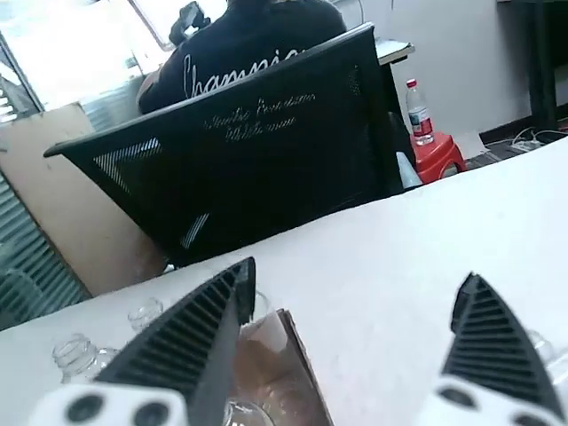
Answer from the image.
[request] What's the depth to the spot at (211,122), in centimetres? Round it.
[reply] 56
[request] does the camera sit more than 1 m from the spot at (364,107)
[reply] no
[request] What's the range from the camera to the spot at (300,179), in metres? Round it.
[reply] 0.67
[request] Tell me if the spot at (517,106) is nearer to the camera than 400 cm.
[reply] yes
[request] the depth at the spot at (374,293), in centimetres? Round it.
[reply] 37
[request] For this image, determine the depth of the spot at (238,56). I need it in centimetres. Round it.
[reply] 85
